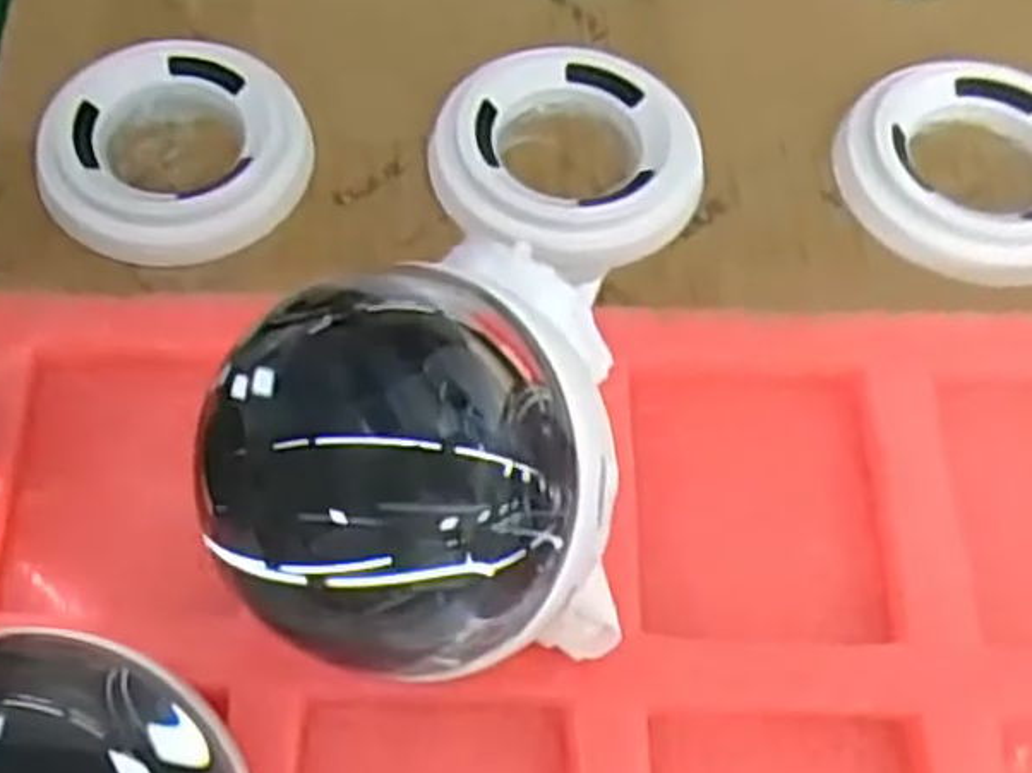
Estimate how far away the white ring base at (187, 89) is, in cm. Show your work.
Edges: (34, 153), (314, 153)
True size ≈ 7.5 cm
Apparent size = 314 − 34 = 280 px
Focal length ≈ 1170 px
Distance = focal length × true size ÷ apparent size = 1170 × 7.5 ÷ 280 = 31.3 cm
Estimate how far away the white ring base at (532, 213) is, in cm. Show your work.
Edges: (427, 163), (703, 163)
True size ≈ 7.4 cm
Apparent size = 703 − 427 = 276 px
Distance = focal length × true size ÷ apparent size = 1170 × 7.4 ÷ 276 = 31.4 cm
